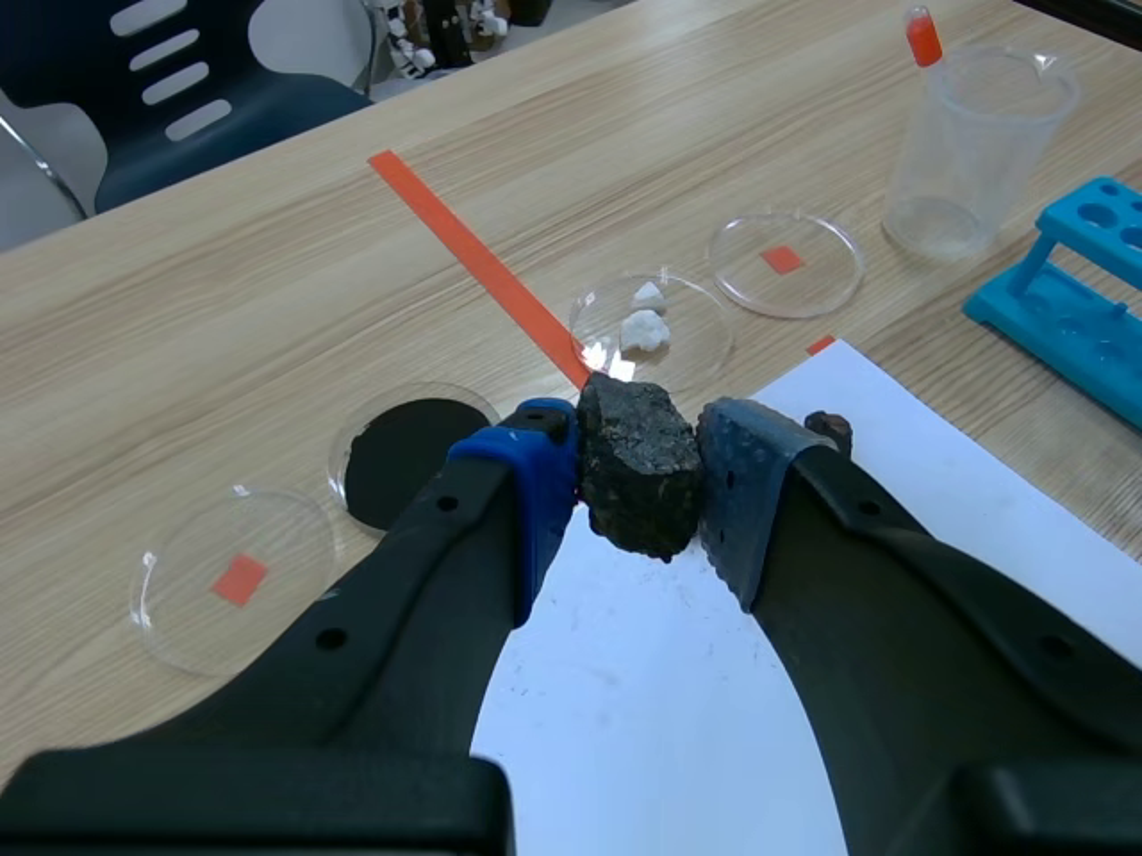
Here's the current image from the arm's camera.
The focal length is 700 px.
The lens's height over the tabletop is 296 mm.
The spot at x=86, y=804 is 242 mm above the tabletop.
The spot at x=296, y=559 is 0 mm above the tabletop.
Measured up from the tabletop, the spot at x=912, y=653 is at 207 mm.
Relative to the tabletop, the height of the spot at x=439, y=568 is 213 mm.
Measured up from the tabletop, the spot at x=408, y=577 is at 215 mm.
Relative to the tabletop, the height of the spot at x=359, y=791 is 241 mm.
